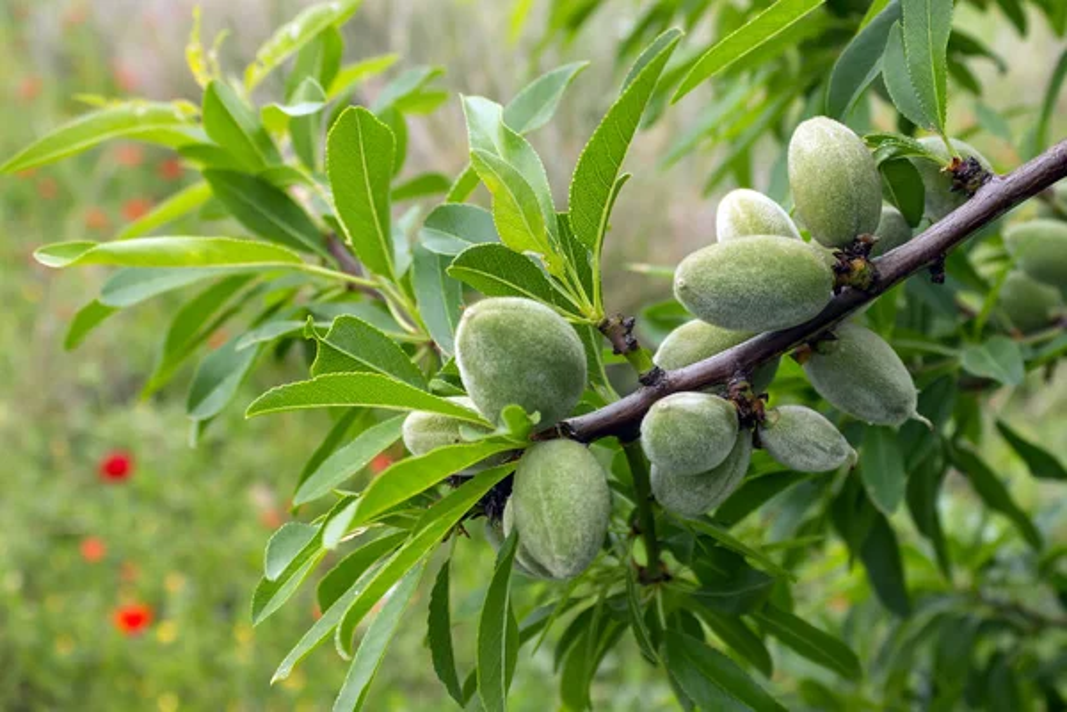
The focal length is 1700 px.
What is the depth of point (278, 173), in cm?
52.6
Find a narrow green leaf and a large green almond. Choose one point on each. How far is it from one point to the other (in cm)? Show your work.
Narrow green leaf: at (356, 396), depth ≈ 36.4 cm
Large green almond: at (754, 283), depth ≈ 35.9 cm
Gap in the image plane ≈ 8.8 cm
Depth gap = 36.4 - 35.9 = 0.5 cm
Distance = √(gap in the image plane² + depth gap²) = √(8.8² + 0.5²) = 8.8 cm
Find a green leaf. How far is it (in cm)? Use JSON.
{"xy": [169, 251], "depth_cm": 45.7}
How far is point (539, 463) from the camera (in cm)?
36.1
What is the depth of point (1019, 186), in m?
0.379
